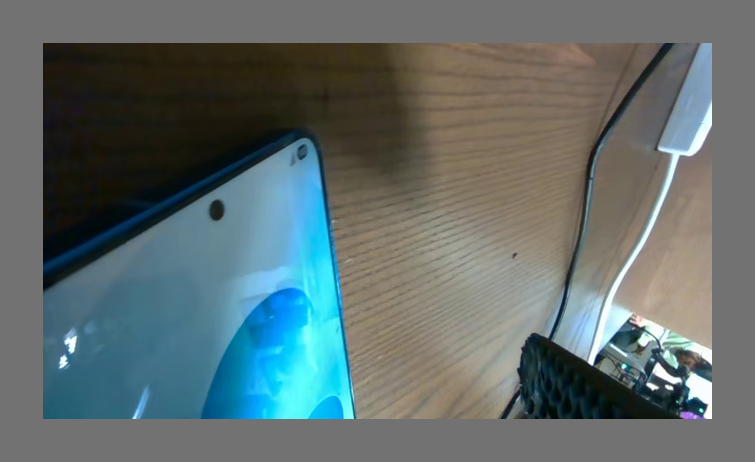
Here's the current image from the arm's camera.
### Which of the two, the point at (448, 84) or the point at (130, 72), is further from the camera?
the point at (448, 84)

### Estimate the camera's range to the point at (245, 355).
about 82 mm

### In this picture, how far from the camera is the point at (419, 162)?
about 119 mm

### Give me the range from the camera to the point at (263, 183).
about 76 mm

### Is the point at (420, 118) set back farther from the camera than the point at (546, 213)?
no

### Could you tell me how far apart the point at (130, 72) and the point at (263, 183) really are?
about 30 mm

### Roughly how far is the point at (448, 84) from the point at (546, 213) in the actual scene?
about 131 mm

